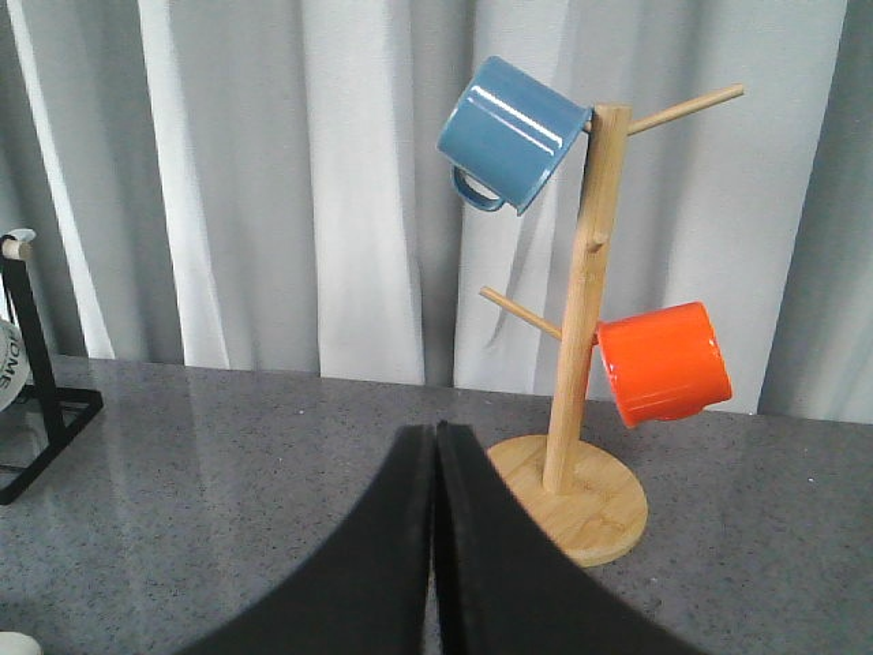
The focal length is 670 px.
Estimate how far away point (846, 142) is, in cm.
51.7
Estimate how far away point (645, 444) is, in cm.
57.2
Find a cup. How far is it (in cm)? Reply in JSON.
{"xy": [510, 130], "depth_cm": 37.4}
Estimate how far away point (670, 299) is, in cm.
58.9
